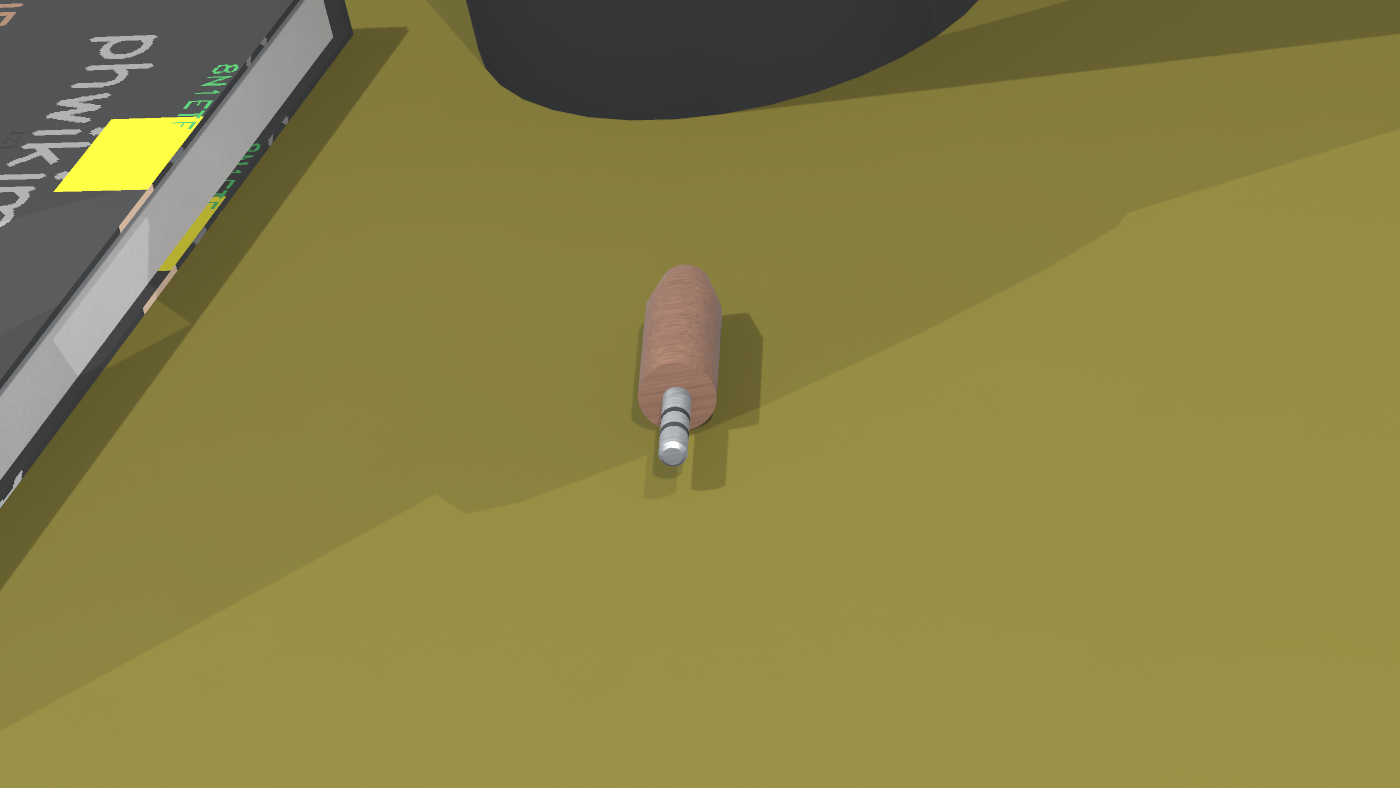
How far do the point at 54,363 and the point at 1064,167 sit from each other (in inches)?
5.24

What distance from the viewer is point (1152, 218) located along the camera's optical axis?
2.286 ft

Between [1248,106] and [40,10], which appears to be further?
[40,10]

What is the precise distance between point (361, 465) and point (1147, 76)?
0.123 metres

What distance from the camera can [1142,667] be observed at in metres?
0.609

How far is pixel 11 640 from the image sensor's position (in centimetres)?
66.5

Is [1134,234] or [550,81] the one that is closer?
[1134,234]

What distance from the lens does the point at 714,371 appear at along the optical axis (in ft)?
2.211

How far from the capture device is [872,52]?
74.7 cm

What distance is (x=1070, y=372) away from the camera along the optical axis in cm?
66.8

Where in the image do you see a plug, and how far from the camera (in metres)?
(680, 358), 0.671 metres

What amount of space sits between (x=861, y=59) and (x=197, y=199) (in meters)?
0.092

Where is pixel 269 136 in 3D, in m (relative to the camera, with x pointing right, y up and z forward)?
(-0.060, 0.036, 0.766)

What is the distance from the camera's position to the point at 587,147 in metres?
0.746

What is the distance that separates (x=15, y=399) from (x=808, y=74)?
0.391 feet

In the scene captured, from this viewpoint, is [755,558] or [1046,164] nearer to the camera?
[755,558]

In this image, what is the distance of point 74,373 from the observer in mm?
716

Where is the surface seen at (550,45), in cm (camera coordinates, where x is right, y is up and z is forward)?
(-2.0, 4.8, 75.1)
